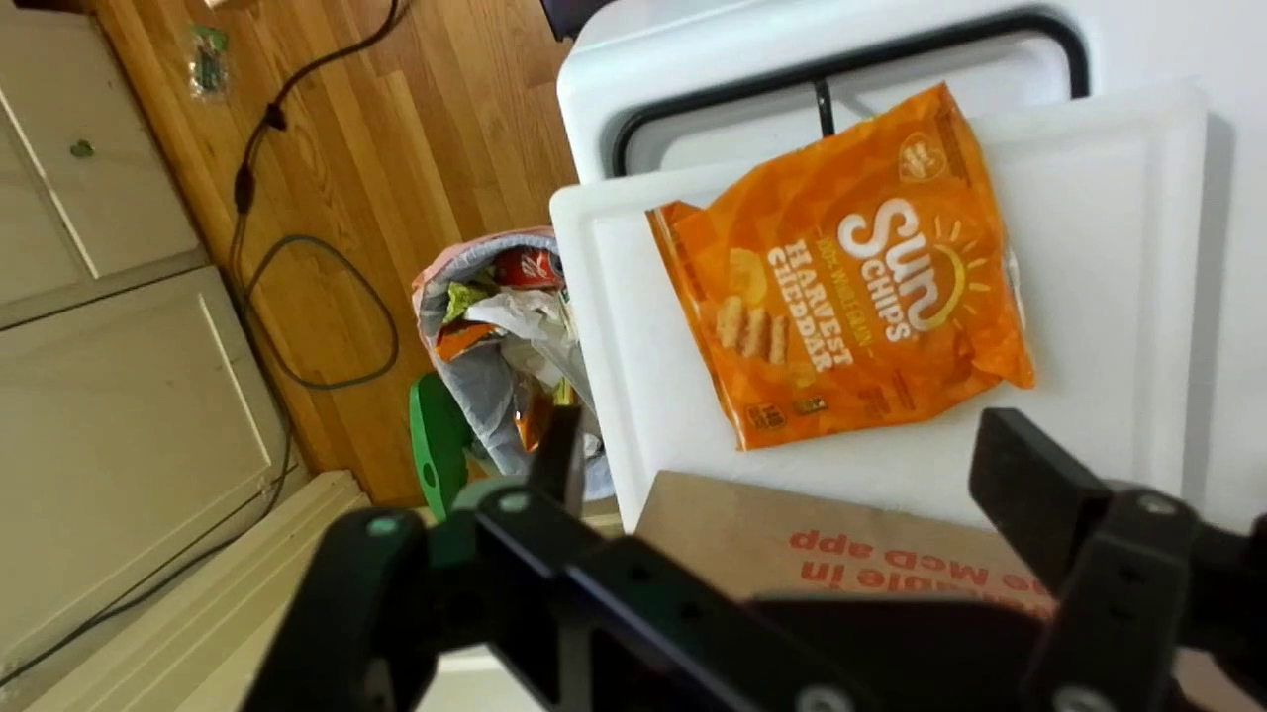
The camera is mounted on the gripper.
How far off is the orange Sun Chips bag at (842, 270) from whoever took this picture? Roughly 32.8 cm.
Estimate the orange Sun Chips bag at (842, 270)'s real width, not how big it looks in the image. Roughly 14.6 cm.
